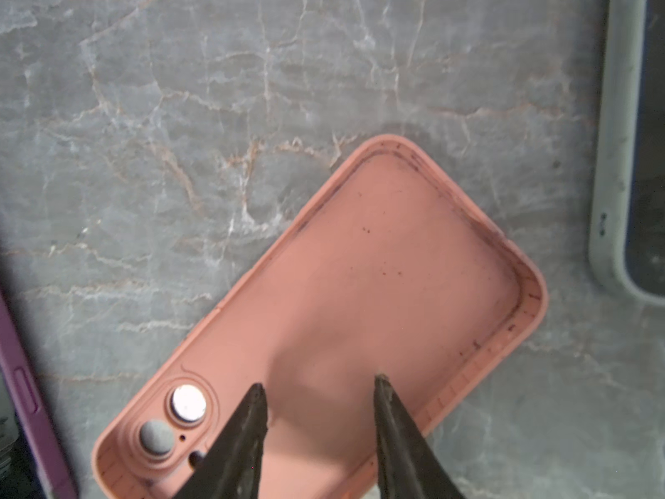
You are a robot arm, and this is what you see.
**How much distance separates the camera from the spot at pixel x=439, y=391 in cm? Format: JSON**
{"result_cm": 10.0}

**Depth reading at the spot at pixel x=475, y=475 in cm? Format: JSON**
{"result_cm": 10.1}

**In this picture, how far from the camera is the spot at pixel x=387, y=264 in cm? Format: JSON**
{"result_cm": 9.8}

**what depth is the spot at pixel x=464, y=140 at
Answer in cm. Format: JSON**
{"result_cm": 9.6}

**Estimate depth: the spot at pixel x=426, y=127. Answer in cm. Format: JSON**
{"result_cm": 9.6}

